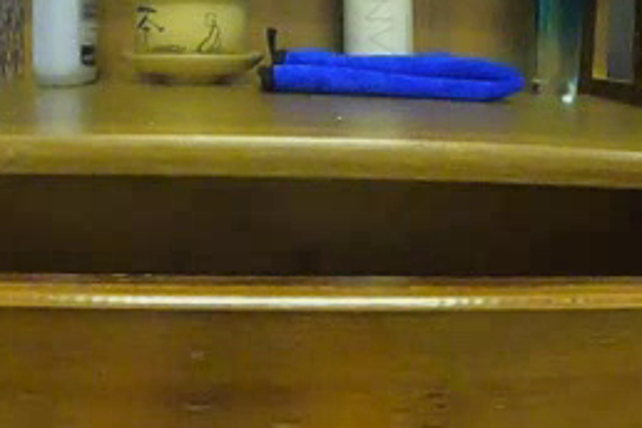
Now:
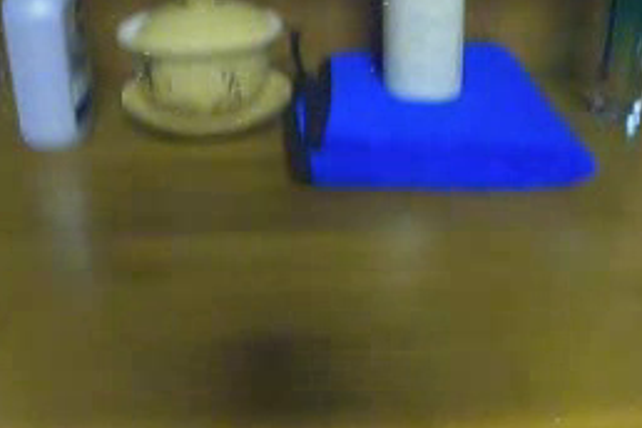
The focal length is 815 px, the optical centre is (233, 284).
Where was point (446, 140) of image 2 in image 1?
[392, 63]
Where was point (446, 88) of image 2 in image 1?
[397, 51]
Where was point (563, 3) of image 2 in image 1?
[502, 22]
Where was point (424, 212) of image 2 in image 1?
[370, 102]
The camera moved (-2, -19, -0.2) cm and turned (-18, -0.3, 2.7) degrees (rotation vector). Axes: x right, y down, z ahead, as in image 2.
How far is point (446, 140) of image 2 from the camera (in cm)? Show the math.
In image 1: (392, 63)
Lens distortion: too large to triangulate
Depth ≈ 36.6 cm
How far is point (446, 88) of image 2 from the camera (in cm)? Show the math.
In image 1: (397, 51)
Lens distortion: too large to triangulate
Depth ≈ 41.2 cm
